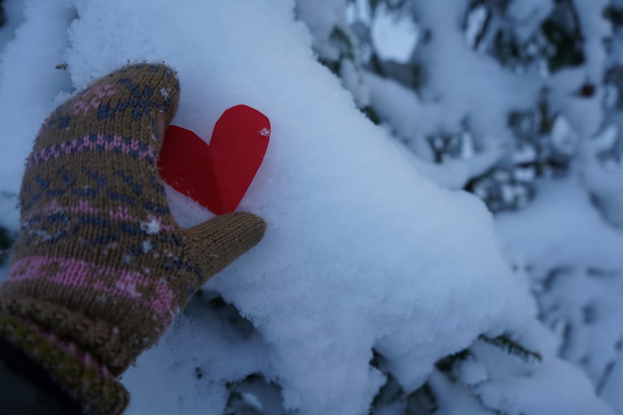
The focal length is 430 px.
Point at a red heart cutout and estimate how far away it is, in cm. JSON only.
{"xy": [216, 158], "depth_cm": 30.5}
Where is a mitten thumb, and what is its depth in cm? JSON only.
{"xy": [222, 241], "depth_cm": 27.5}
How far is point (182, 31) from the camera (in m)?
0.32
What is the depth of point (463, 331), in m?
0.35
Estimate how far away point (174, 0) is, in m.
0.32
